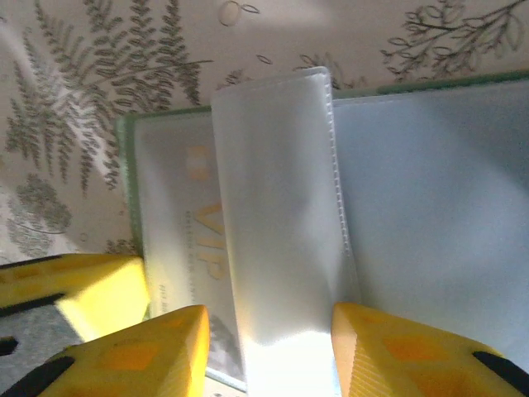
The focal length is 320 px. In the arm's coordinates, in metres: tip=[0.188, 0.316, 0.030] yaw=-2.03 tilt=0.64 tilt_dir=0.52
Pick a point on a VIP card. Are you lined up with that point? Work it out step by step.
VIP card: at (186, 231)
Going straight down, the gripper lands at: (274, 318)
Offset right in the picture ~ -0.040 m
Offset up in the picture ~ 0.022 m
Picture right, in the arm's axes = (cos(yaw), sin(yaw)) = (cos(-2.03), sin(-2.03)) = (-0.443, -0.896)
Picture up, in the arm's axes = (-sin(yaw), cos(yaw)) = (0.896, -0.443)
Move = offset right * picture right + offset up * picture up = -0.040 * (-0.443, -0.896) + 0.022 * (0.896, -0.443) = (0.037, 0.026) m
Goal = tip + move = (0.188, 0.316) + (0.037, 0.026) = (0.225, 0.342) m
Length of the move = sqrt(0.037**2 + 0.026**2) = 0.045 m
Lined up (within 0.02 m)? 0.045 >= 0.02, so no
